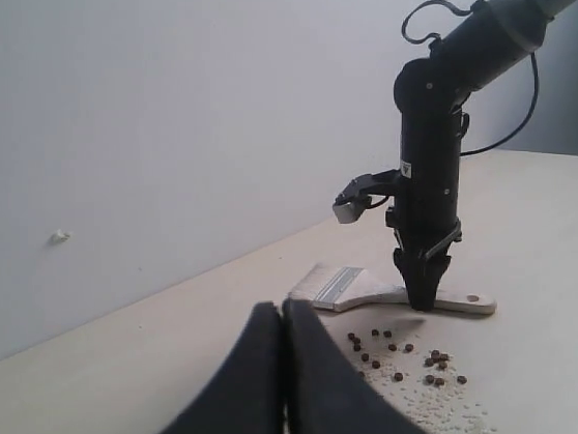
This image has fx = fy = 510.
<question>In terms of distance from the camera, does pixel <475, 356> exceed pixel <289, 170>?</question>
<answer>no</answer>
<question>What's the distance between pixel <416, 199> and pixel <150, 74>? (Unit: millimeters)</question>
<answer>364 mm</answer>
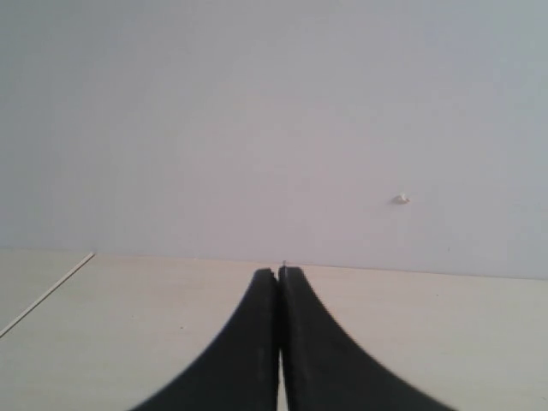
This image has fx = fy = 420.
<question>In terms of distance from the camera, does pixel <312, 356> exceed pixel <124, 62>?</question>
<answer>no</answer>
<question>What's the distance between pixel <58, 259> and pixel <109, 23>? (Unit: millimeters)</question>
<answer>407 mm</answer>
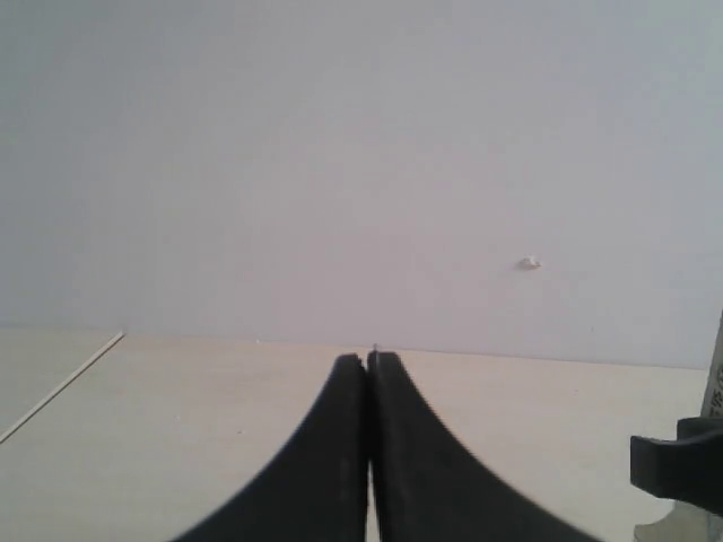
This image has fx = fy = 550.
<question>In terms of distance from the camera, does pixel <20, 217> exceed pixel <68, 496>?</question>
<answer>yes</answer>
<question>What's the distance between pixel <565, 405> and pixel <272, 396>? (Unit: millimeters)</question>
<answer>316 mm</answer>
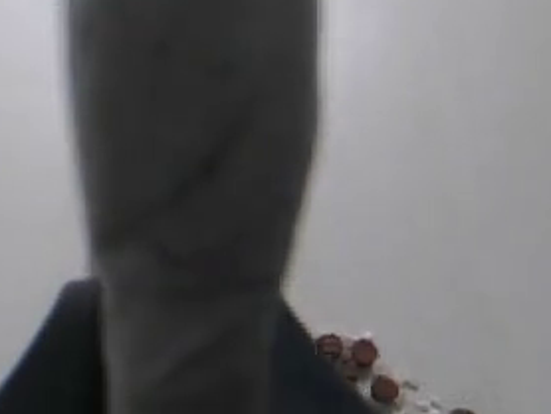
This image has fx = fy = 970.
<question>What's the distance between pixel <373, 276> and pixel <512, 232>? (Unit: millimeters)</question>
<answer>59 mm</answer>
